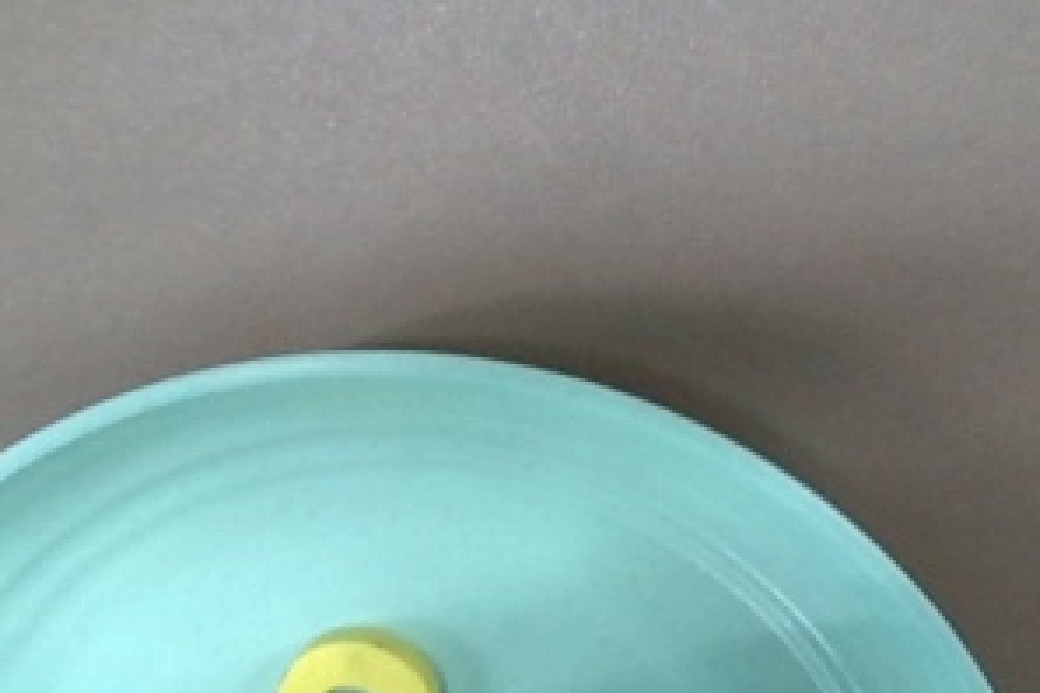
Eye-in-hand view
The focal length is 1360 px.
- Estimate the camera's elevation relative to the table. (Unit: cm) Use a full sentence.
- The lens's height over the table is 20.1 centimetres.
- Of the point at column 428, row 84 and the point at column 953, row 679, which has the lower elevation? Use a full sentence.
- The one that's lower is the point at column 428, row 84.
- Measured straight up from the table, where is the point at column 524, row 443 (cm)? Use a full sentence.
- Measured up from the table, the point at column 524, row 443 is at 1.6 centimetres.
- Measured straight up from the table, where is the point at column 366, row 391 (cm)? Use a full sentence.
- Relative to the table, the height of the point at column 366, row 391 is 2.1 centimetres.
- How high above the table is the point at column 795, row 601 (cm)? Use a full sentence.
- Relative to the table, the height of the point at column 795, row 601 is 1.8 centimetres.
